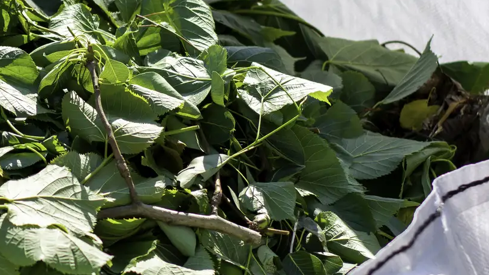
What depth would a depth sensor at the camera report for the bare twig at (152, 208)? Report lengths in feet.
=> 4.3
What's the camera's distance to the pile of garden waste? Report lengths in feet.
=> 4.6
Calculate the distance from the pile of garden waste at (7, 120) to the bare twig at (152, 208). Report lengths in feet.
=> 0.5
